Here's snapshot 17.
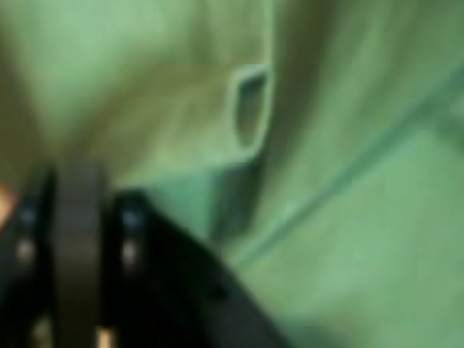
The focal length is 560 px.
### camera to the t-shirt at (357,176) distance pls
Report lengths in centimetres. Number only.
16.1

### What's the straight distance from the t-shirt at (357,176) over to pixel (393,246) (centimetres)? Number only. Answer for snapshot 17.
2.1

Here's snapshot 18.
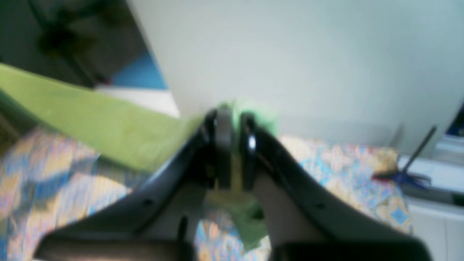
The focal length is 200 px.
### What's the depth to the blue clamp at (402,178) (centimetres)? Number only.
45.9

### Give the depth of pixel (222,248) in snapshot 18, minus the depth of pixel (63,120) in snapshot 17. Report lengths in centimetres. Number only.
28.9

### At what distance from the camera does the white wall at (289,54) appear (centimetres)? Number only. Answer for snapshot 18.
43.5

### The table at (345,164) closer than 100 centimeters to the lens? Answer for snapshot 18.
Yep.

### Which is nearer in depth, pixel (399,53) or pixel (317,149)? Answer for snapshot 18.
pixel (399,53)

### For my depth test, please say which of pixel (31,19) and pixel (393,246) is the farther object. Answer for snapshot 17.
pixel (393,246)

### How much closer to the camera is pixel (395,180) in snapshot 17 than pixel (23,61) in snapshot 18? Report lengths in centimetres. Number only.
122.9

